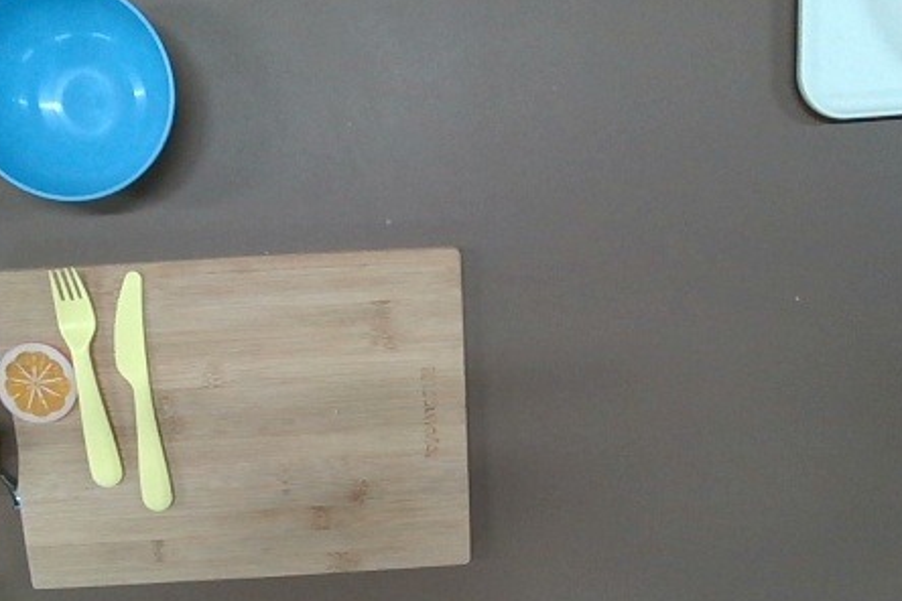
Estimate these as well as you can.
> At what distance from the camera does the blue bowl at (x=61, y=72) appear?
20.6 inches
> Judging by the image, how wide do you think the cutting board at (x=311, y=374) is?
12.8 inches
